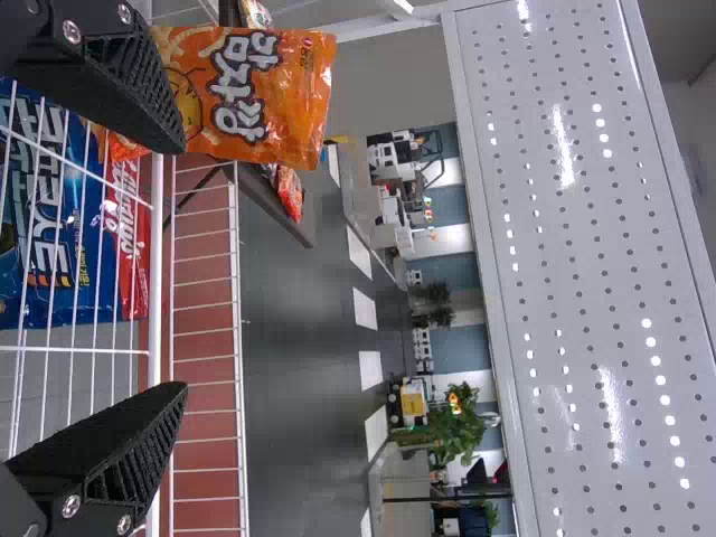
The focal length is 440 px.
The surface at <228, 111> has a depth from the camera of 17.0 inches.
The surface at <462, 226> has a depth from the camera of 335.8 inches.
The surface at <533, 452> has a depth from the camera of 14.7 inches.
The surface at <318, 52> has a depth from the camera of 18.6 inches.
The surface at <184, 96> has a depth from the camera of 16.8 inches.
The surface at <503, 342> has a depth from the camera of 15.6 inches.
